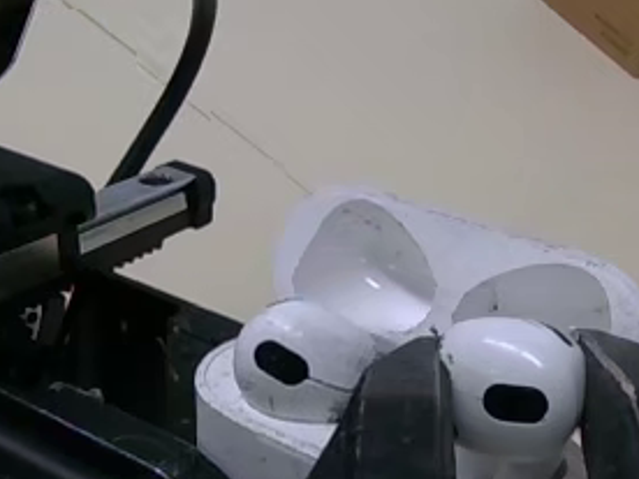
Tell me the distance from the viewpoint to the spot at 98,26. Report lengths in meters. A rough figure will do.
Estimated at 0.56 m.
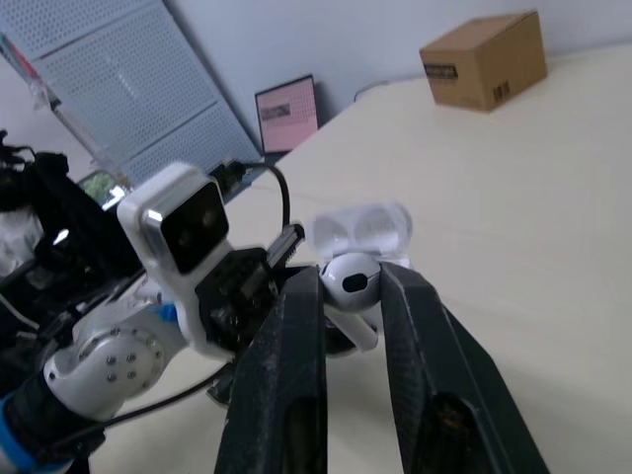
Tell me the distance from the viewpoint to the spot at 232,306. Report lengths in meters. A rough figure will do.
Estimated at 0.21 m.
